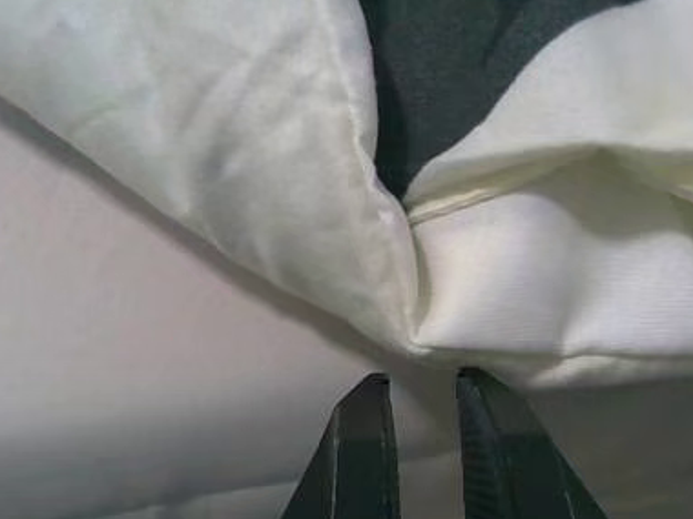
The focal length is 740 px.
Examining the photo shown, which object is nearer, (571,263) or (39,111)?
(571,263)

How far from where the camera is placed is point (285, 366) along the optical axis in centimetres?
13.7

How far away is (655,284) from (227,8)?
0.072m

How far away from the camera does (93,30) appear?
4.69 inches

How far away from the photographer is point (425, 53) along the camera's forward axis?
4.42 inches

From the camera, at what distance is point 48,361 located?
0.146 m

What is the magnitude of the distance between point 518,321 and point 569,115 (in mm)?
29

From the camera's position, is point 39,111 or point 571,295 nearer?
point 571,295

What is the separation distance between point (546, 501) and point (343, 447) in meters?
0.023

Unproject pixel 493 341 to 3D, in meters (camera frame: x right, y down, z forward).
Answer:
(0.020, 0.011, 0.099)

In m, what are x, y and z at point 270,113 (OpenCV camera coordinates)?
(-0.010, -0.020, 0.104)

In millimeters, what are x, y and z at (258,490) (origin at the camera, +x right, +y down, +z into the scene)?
(-18, 48, 151)

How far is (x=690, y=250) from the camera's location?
10.8 centimetres

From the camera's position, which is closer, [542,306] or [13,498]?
[542,306]

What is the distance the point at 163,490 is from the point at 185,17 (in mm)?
95

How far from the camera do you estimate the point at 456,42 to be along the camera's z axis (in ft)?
0.365

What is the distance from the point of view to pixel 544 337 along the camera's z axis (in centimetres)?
10.2

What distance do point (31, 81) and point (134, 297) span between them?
4.3 cm

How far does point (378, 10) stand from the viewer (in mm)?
117

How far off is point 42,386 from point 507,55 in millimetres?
107

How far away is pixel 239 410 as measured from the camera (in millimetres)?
140
